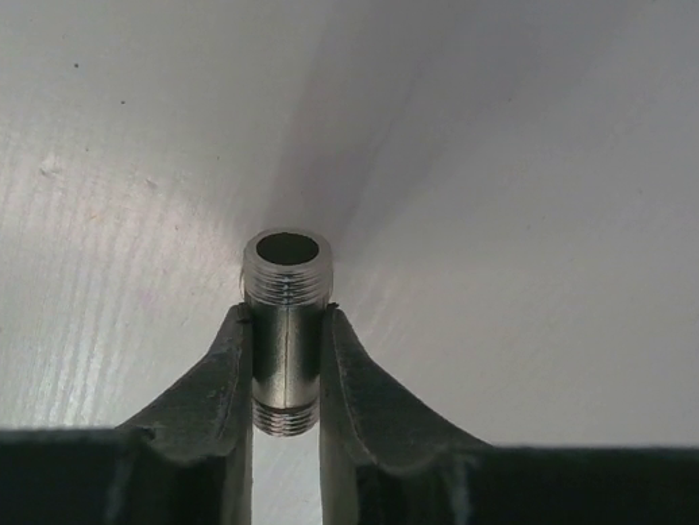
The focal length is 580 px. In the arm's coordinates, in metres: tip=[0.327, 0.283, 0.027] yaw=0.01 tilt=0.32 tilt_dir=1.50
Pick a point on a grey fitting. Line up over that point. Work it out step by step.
Grey fitting: pixel (286, 265)
Spot straight below the gripper: (291, 317)
Gap right in the picture ≈ -0.001 m
Gap up in the picture ≈ 0.026 m
Picture right, in the arm's axes = (cos(yaw), sin(yaw)) = (cos(0.01), sin(0.01)) = (1.000, 0.010)
Picture up, in the arm's axes = (-sin(yaw), cos(yaw)) = (-0.010, 1.000)
Move = gap right × picture right + gap up × picture up = -0.001 × (1.000, 0.010) + 0.026 × (-0.010, 1.000) = (-0.001, 0.026) m
New position = tip + move = (0.327, 0.283) + (-0.001, 0.026) = (0.326, 0.309) m
Distance to move = √((-0.001)² + 0.026²) = 0.026 m
Lined up already (within 0.02 m)? 0.026 ≥ 0.02, so no
